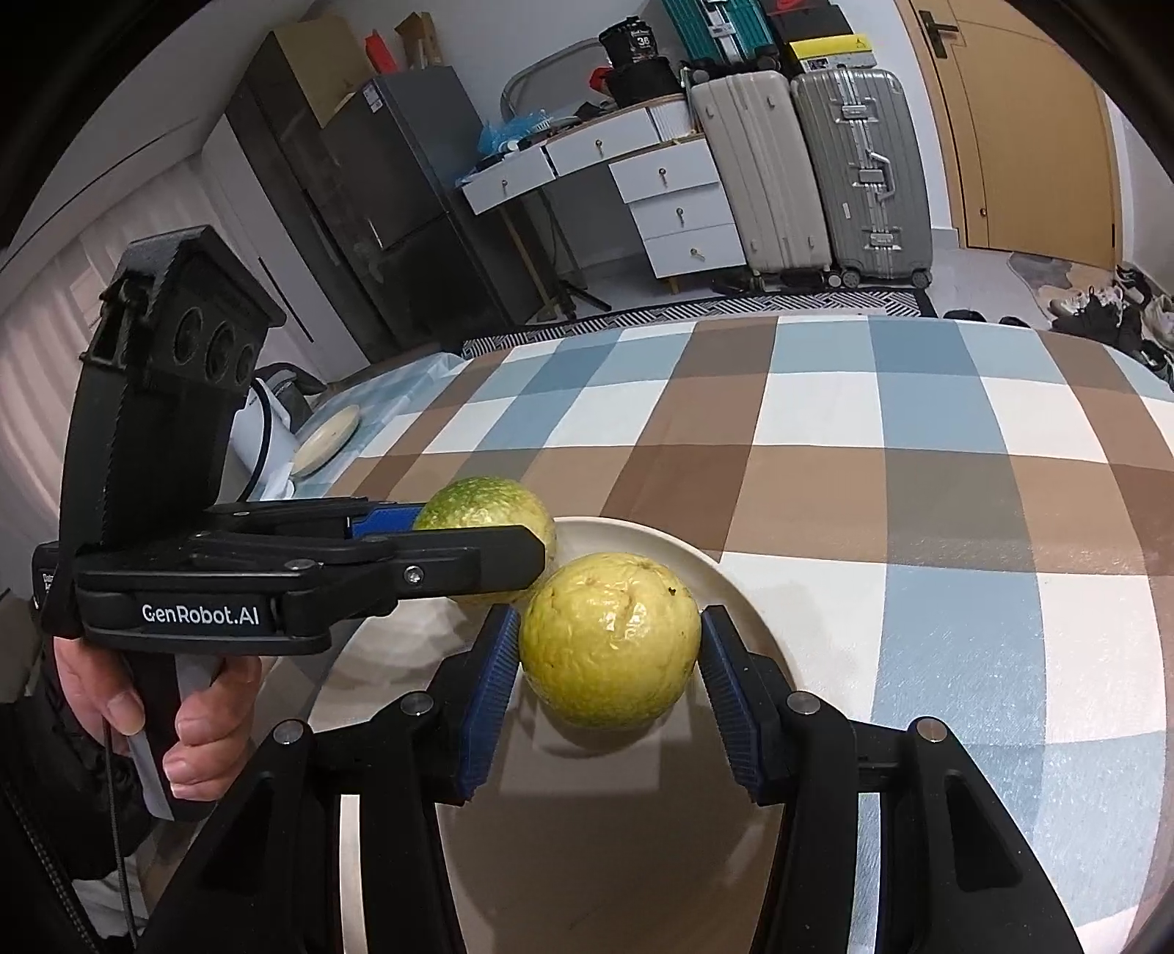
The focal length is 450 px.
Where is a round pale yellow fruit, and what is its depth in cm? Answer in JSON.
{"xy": [613, 627], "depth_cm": 10.0}
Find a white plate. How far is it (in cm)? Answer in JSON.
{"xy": [315, 452], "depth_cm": 72.5}
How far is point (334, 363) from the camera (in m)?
2.714
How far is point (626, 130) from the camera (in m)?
1.083
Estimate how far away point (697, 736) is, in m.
0.125
